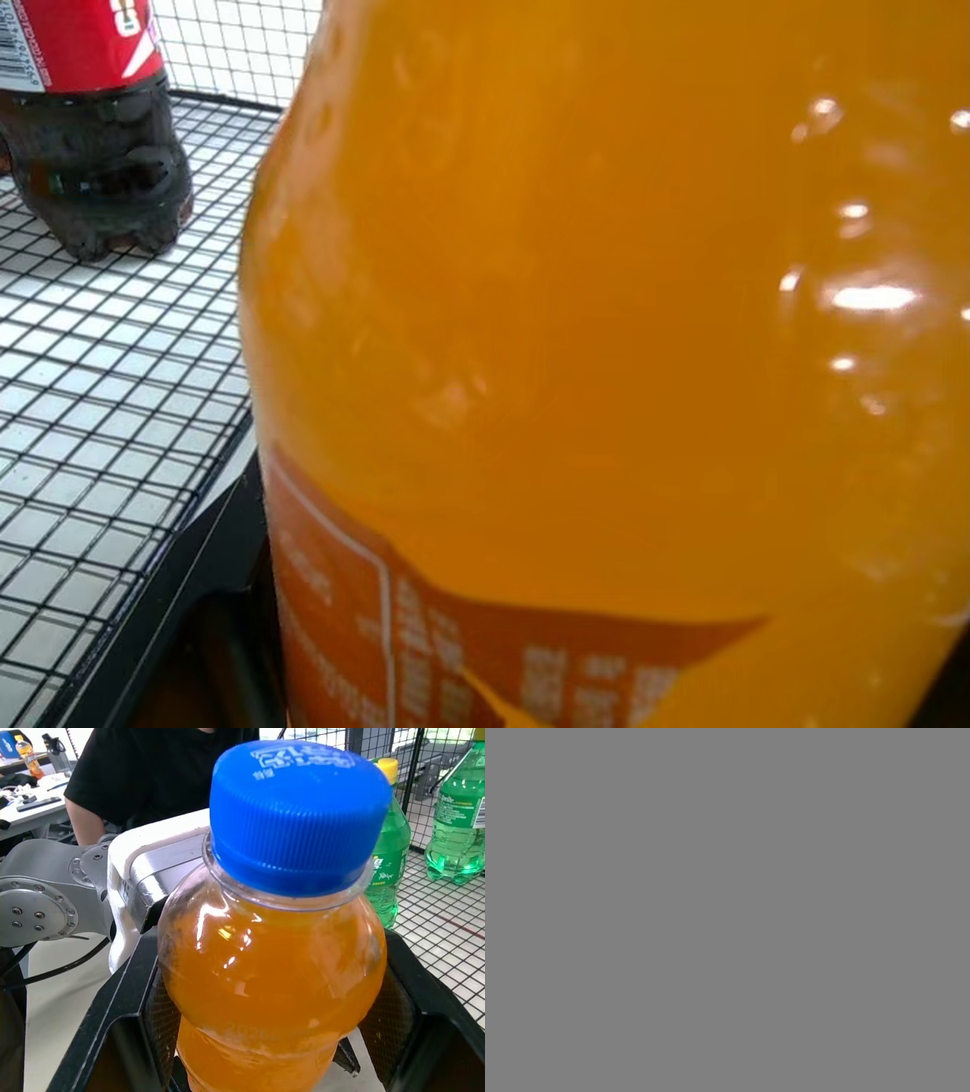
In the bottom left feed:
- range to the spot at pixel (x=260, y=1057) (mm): 68
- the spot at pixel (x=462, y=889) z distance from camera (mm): 329
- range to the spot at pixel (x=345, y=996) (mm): 60
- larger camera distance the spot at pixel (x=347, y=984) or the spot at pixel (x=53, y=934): spot at pixel (x=53, y=934)
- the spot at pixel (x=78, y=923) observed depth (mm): 206
